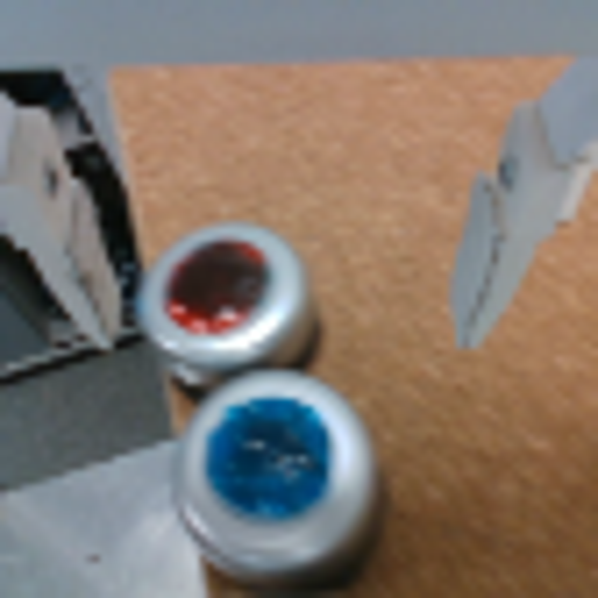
the matching blue-centred button @ x=281, y=466 z-depth:
23.8 cm.
sensor-to-point at x=473, y=466 distance:
26.9 cm.
3D dist the point at x=437, y=202 to the point at x=409, y=523:
14.6 cm.
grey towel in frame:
N.
